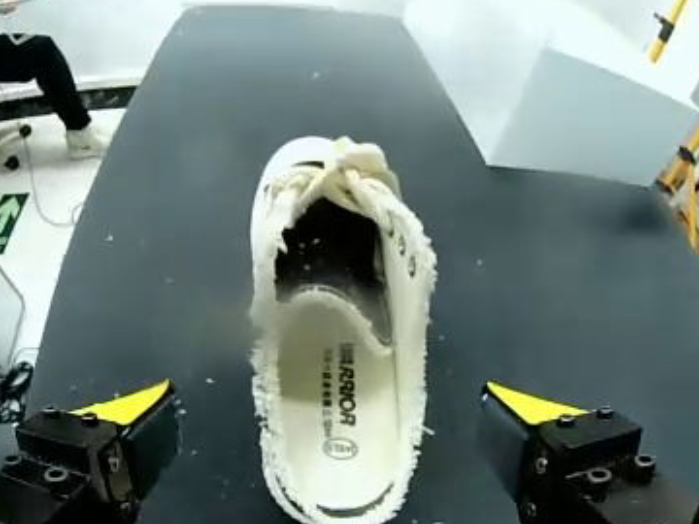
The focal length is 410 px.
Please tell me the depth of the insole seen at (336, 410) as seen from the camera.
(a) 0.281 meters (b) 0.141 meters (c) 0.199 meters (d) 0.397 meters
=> (c)
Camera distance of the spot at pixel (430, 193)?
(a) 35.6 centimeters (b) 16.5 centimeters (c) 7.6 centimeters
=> (a)
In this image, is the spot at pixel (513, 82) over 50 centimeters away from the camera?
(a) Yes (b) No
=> (b)
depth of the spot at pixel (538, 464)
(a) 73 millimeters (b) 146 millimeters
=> (a)
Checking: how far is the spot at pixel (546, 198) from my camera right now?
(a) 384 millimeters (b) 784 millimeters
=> (a)
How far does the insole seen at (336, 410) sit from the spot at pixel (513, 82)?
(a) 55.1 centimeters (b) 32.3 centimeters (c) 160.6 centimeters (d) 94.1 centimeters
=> (b)
